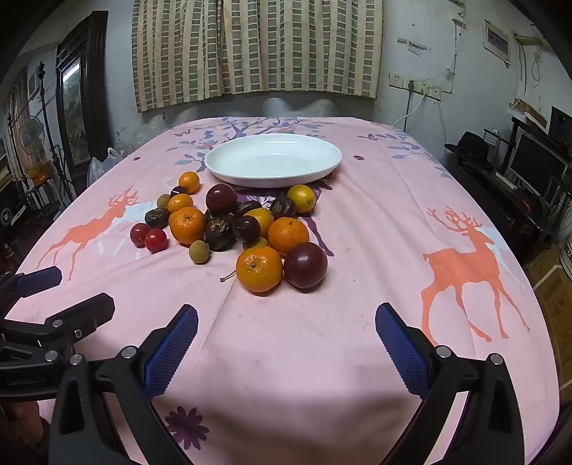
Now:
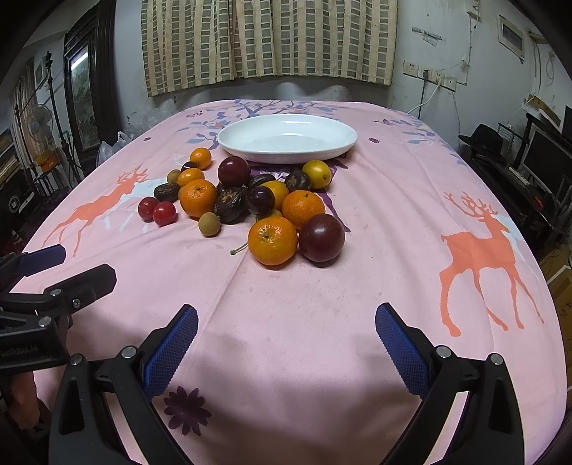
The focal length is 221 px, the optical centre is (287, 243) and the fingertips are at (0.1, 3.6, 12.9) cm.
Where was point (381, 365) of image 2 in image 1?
[369, 377]
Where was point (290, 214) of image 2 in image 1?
[275, 242]
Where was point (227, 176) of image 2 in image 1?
[215, 204]
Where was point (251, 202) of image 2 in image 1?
[238, 231]
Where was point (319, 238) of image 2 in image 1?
[302, 266]
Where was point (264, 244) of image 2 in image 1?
[250, 273]
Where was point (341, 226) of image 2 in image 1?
[323, 253]
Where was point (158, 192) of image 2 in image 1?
[149, 218]
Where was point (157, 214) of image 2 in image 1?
[148, 241]
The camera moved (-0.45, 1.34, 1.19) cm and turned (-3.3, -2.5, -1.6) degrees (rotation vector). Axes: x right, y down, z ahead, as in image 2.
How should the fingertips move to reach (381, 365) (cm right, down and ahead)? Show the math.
Same point in image 1: (369, 377)
Lens distortion: too large to triangulate
Estimated depth ≈ 12.8 cm
Right of the camera ≈ 6.7 cm
Down from the camera ≈ 8.6 cm
From the fingertips = (right, down, depth) - fingertips = (6.7, 8.6, 12.8) - (0.1, 3.6, 12.9) = (6.6, 5.0, -0.1) cm
Is that point where the fingertips would close? no
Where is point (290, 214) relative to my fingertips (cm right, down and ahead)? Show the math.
Same point in image 1: (275, 242)
Lens distortion: small
Without the rotation = (275, 242) rotated by (3.3, 2.5, 1.6) degrees = (285, 229)
Disparity in y = 229 - 214 = 15 px
Pixels from centre = 229 - 243 = -14 px
Depth = (focal length × move down - pixels from centre × move ahead) / disparity = (221 × 1.34 - (-14) × 1.19) / 15 = (296.14 - (-16.66)) / 15 = 312.8 / 15 = 20.9 cm
Right of the camera = (x - centre x) × depth / focal length = (290 - 287) × 20.9 / 221 = 0.3 cm
Down from the camera = (y - centre y) × depth / focal length = (214 - 243) × 20.9 / 221 = -2.7 cm
From the fingertips = (right, down, depth) - fingertips = (0.3, -2.7, 20.9) - (0.1, 3.6, 12.9) = (0.2, -6.3, 8.0) cm
Is that point where the fingertips would close? no
